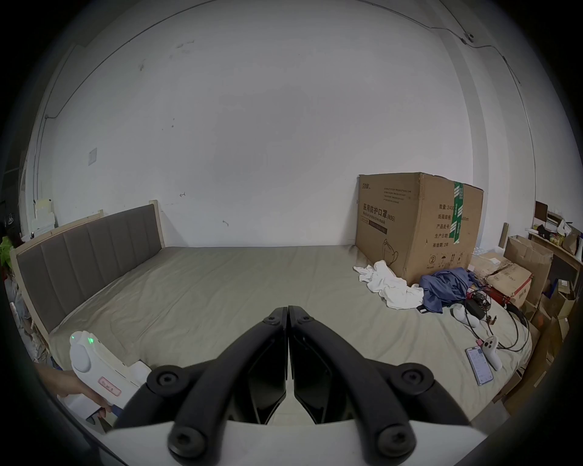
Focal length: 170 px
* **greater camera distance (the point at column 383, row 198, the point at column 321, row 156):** The point at column 321, row 156.
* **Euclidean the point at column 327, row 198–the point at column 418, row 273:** 72.2 cm.
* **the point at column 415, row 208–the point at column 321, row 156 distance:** 69.3 cm.
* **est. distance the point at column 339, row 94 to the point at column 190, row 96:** 107.8 cm.
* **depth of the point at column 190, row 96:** 86.7 cm.
